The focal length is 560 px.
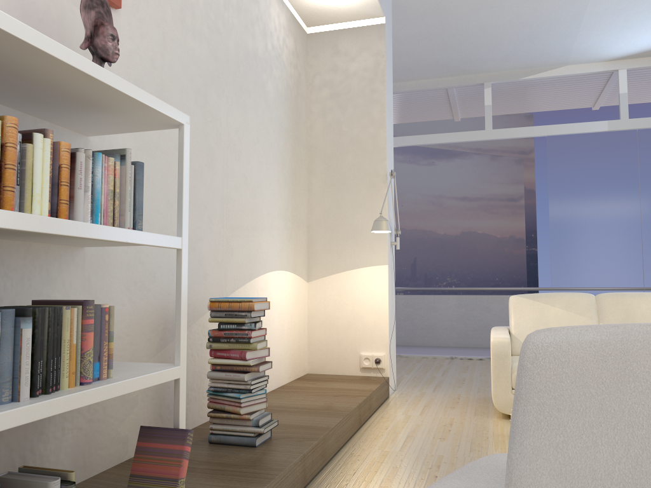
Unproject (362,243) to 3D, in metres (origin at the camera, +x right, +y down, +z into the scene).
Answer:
(0.32, 0.00, 4.79)

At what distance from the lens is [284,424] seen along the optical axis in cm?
306

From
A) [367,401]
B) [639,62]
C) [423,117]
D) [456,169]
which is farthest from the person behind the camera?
[456,169]

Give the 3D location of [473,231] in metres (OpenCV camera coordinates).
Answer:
(3.41, -0.29, 12.99)

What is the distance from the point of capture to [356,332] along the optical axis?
4.76 meters

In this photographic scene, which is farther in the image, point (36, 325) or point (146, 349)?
point (146, 349)

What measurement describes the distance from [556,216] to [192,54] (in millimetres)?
5175

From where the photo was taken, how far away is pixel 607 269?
21.7ft

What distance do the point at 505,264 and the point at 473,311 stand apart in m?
5.67

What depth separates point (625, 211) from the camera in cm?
660

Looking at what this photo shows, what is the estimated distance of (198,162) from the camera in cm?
312

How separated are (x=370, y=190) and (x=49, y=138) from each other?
11.4ft

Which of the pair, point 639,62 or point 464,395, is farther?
point 639,62

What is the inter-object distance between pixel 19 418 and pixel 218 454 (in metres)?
1.32

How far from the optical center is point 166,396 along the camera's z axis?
2.76 meters

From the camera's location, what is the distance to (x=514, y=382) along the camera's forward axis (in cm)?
384

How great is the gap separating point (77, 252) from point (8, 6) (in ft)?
2.91

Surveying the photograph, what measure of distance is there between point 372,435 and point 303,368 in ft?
4.56

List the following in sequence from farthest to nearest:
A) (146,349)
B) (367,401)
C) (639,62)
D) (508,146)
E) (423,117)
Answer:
(508,146) → (423,117) → (639,62) → (367,401) → (146,349)

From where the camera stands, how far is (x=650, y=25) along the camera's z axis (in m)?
5.80

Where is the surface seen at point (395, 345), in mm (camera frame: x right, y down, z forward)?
(612, 898, 4960)

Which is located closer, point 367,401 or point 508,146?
point 367,401

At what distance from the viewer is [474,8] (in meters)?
5.44
